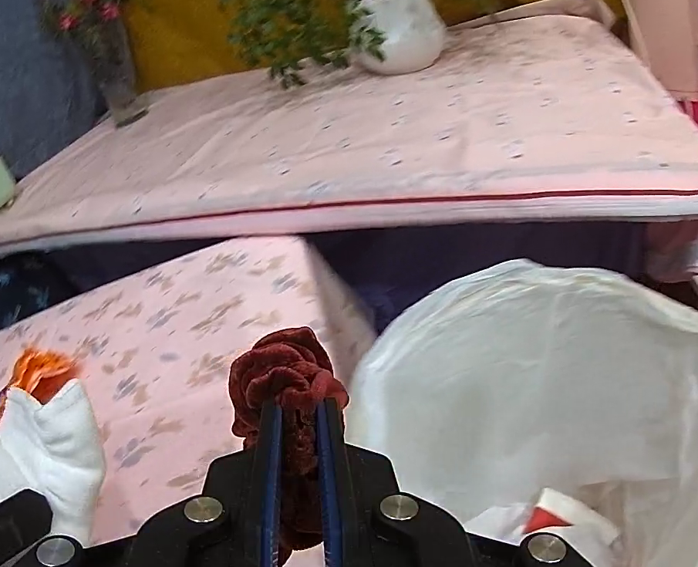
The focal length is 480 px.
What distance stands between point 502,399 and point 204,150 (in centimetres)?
54.3

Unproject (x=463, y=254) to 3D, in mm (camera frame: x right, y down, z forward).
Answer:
(150, -39, 615)

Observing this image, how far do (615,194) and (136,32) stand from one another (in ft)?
4.02

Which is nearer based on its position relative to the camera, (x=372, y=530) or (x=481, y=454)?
(x=372, y=530)

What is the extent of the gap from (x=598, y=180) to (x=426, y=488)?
0.934 ft

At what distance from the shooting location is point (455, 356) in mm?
326

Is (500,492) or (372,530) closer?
(372,530)

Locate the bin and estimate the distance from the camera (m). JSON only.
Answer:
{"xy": [567, 288], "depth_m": 0.303}

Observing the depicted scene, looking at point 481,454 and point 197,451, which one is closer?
point 197,451

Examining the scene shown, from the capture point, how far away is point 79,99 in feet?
3.73

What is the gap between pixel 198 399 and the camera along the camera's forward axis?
328mm

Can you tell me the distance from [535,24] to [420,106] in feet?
1.44

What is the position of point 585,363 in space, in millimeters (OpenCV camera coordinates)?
(179, 58, 327)

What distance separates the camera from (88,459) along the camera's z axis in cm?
14.4

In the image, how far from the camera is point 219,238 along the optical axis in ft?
1.71

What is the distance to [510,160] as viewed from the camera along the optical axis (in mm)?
416

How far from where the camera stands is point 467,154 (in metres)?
0.44

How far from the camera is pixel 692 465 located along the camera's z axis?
9.34 inches
